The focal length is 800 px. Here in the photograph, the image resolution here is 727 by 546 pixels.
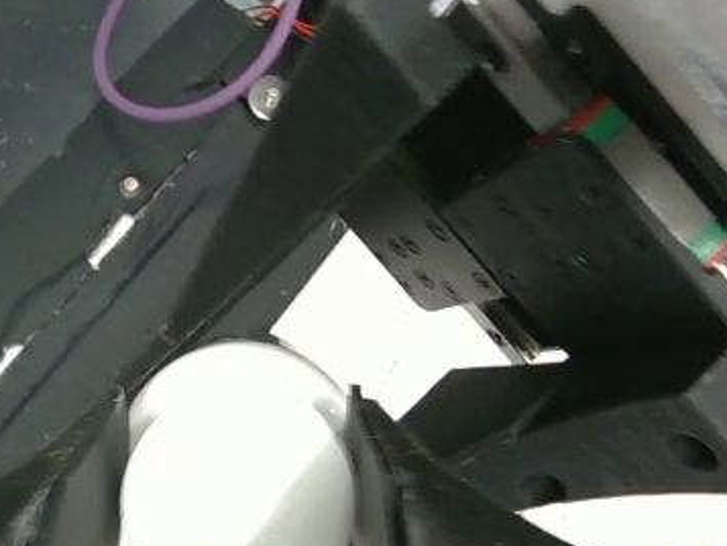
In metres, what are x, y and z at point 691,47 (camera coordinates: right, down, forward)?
(0.028, -0.019, 0.073)

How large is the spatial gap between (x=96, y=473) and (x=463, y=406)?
0.297 ft

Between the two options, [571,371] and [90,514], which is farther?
[571,371]

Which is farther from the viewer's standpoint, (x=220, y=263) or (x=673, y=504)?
(x=673, y=504)

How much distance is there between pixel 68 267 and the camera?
0.422 meters

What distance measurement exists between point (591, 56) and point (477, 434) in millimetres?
74

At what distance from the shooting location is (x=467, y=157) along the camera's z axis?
0.151 m

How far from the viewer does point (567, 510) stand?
0.449 metres

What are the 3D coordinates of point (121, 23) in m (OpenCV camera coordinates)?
(-0.147, -0.151, 0.476)

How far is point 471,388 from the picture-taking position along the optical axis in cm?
18.7

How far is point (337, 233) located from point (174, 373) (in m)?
0.334

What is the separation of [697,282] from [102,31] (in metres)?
0.411

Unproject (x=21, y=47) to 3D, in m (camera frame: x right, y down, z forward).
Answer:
(-0.201, -0.133, 0.456)

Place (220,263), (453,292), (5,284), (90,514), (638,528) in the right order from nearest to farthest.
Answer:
(90,514) < (220,263) < (453,292) < (5,284) < (638,528)

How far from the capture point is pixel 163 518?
12.0 cm

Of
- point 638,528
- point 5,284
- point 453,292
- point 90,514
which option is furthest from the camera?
point 638,528

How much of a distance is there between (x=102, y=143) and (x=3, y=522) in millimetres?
395

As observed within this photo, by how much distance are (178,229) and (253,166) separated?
31.4 centimetres

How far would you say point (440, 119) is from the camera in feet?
0.490

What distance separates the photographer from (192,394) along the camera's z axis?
0.128m

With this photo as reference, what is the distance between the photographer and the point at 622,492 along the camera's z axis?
141 mm

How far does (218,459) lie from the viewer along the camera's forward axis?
122mm
